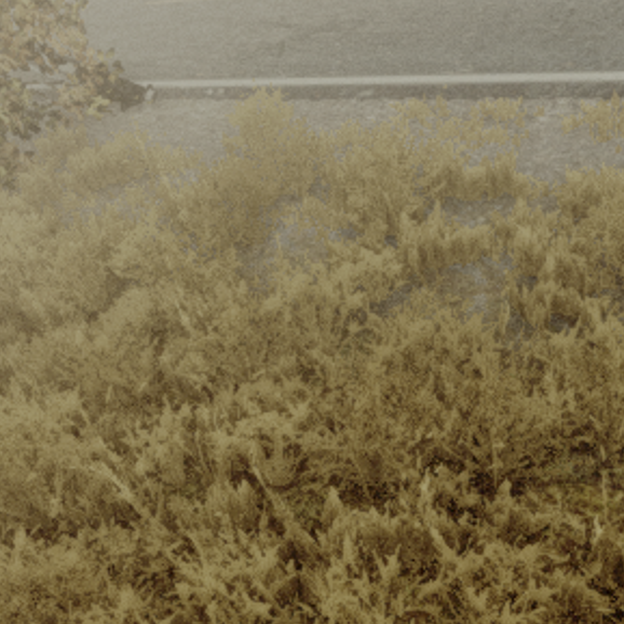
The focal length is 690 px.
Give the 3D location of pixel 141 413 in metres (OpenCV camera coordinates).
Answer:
(-1.05, 0.64, 4.16)

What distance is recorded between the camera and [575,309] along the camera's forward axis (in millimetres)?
4467

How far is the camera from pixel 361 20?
32.8 feet

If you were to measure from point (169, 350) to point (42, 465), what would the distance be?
4.90ft

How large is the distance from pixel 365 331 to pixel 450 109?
11.8 feet

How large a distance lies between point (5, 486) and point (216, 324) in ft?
5.33

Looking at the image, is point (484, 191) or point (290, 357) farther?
point (484, 191)

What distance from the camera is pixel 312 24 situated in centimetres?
1027

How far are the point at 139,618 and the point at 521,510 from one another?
1848mm

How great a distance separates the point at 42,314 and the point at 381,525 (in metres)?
3.41

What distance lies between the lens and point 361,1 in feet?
35.4

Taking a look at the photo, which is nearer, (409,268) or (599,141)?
(409,268)

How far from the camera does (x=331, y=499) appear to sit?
325cm

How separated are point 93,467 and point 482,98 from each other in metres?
5.78

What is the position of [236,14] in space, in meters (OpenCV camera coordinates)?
(-1.17, -4.36, 11.46)

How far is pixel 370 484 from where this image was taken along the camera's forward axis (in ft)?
12.2

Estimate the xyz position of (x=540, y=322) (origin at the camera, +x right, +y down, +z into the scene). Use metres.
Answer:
(1.38, 0.10, 4.29)

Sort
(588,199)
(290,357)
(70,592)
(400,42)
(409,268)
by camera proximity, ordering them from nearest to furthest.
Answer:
1. (70,592)
2. (290,357)
3. (409,268)
4. (588,199)
5. (400,42)

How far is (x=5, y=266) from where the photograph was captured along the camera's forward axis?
5.71 m

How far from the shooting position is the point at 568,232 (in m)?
5.19

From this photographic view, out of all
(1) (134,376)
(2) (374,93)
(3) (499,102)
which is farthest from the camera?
(2) (374,93)

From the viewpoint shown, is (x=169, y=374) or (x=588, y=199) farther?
(x=588, y=199)

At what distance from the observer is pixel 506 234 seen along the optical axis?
5.19m
